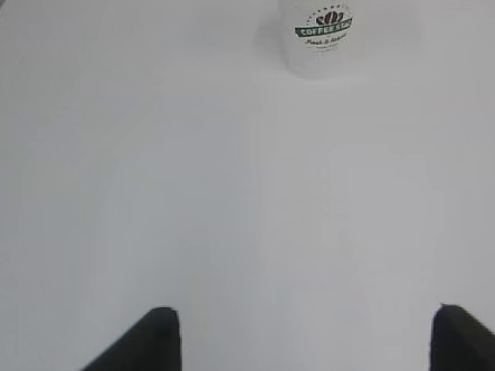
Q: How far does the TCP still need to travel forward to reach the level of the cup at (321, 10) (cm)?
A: approx. 39.7 cm
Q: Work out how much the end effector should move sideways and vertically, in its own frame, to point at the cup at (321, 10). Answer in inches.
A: right by 0.7 in, up by 2.3 in
